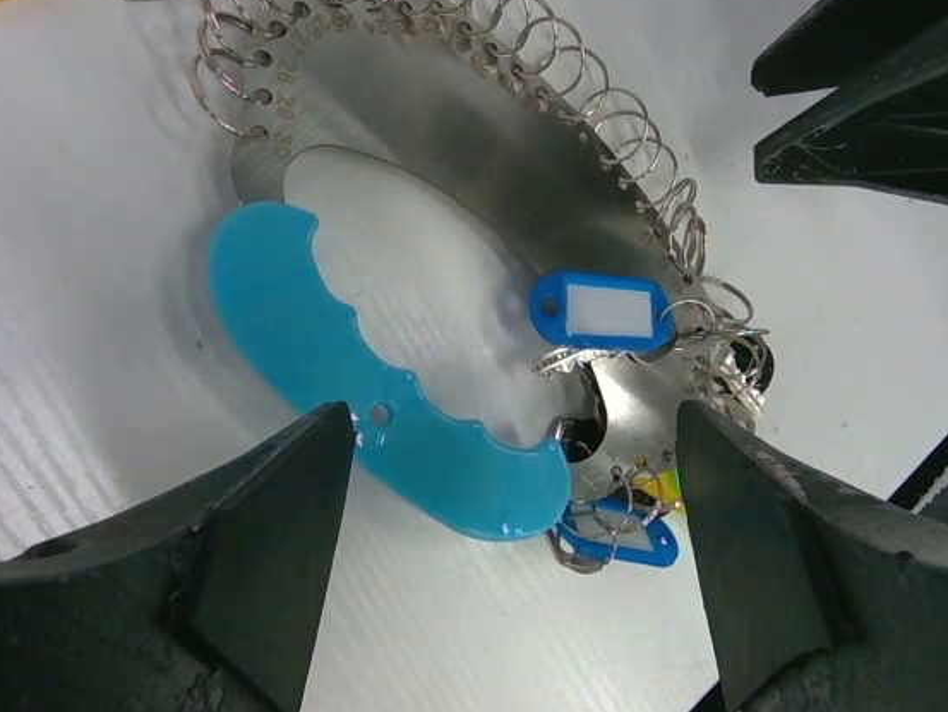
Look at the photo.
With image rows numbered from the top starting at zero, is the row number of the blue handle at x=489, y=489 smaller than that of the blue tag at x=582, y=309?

No.

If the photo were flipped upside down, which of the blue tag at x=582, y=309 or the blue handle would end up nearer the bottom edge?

The blue tag.

